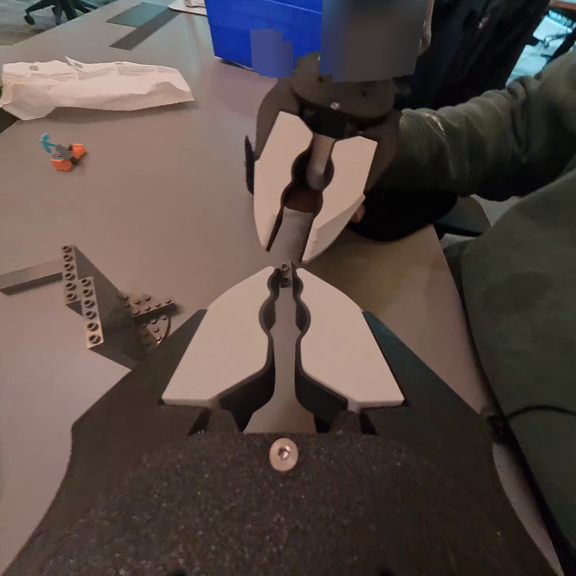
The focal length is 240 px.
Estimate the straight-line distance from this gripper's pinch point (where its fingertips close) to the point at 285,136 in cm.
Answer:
8.9

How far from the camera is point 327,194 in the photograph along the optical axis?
14.7 cm

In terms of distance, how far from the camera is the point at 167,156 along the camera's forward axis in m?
0.325

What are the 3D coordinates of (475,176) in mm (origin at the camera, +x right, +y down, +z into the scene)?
(218, -130, 281)

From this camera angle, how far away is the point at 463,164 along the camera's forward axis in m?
0.268

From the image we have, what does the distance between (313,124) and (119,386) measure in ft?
0.614

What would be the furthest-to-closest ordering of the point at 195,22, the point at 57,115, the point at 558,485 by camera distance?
the point at 195,22, the point at 57,115, the point at 558,485

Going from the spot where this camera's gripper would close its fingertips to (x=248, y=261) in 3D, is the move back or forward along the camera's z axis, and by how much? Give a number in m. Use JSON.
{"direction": "forward", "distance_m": 0.104}

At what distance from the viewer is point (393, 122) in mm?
163

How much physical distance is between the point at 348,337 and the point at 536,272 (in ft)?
0.639

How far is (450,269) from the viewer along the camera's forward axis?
0.275 meters

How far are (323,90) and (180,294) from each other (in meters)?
0.193

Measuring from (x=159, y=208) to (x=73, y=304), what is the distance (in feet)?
0.541

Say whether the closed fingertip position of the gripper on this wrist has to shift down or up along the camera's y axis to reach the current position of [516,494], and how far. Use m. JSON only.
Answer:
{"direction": "down", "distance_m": 0.151}

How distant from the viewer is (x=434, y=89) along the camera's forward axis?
77.0 centimetres

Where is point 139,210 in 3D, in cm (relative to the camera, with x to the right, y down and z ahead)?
(-16.5, -8.7, 26.9)

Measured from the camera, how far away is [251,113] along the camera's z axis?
414 millimetres

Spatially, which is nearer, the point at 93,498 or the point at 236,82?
the point at 93,498

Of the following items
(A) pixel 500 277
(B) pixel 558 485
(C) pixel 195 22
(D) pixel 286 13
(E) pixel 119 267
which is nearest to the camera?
(B) pixel 558 485

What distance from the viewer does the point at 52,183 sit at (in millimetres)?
276

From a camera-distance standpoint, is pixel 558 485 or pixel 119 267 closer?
pixel 558 485

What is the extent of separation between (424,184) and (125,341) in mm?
336

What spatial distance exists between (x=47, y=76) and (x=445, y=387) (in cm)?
66.0

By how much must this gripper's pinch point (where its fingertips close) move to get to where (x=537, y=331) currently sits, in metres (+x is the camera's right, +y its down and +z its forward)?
(0.173, 0.039, 0.023)

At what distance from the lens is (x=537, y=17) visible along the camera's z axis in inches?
22.95

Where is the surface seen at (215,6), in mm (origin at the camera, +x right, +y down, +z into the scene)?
(-141, -549, 471)
